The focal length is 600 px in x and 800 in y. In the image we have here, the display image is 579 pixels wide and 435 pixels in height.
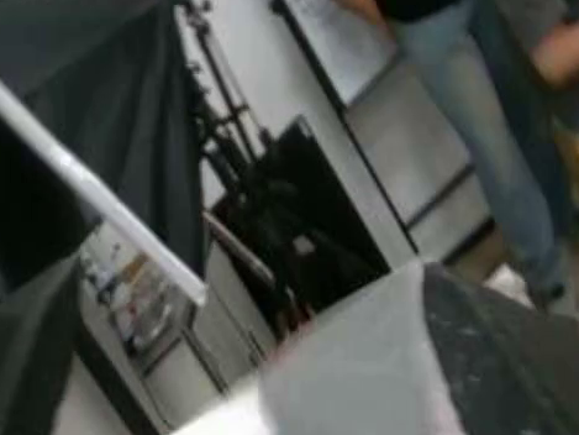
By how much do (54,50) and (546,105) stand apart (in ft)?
4.403

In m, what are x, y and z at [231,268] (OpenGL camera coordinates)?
(-0.261, -0.172, -2.579)

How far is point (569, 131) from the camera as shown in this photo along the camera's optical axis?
1.815m

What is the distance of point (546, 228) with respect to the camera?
1.991 m

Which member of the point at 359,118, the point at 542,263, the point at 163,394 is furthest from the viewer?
the point at 359,118

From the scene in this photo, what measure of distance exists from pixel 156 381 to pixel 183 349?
0.160 metres

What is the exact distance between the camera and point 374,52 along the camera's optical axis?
2.244 m

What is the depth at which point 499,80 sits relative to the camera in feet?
6.430

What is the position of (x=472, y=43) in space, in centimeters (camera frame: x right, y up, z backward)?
(53.3, 38.4, -192.3)

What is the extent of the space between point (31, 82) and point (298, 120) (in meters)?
1.613

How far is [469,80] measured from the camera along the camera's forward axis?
1.908 m

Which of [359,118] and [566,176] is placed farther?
[359,118]

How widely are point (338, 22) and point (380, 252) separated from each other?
76.2 centimetres

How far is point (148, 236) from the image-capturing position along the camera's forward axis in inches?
43.94

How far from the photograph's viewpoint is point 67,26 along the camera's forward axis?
3.682 feet

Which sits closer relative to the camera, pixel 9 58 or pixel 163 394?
pixel 9 58

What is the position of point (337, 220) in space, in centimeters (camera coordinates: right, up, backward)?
(18.4, -1.7, -253.3)

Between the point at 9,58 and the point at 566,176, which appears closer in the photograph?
the point at 9,58

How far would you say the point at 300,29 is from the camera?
2.238m

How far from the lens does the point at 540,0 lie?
5.208 ft

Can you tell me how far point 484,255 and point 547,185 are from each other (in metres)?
0.539

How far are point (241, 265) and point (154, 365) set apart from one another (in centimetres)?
98.1

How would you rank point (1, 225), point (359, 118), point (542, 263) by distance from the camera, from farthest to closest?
point (359, 118), point (542, 263), point (1, 225)
